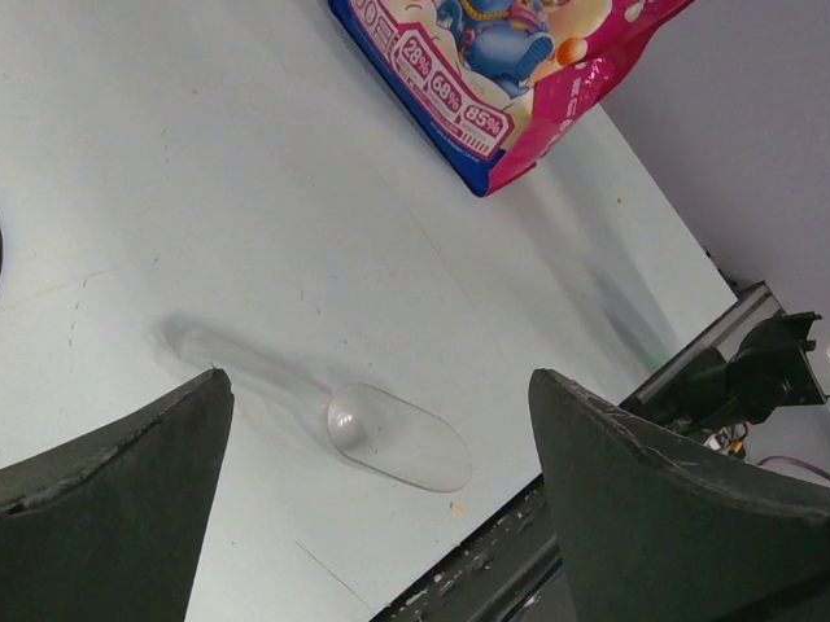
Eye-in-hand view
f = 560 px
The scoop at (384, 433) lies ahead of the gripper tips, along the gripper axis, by 5 inches.
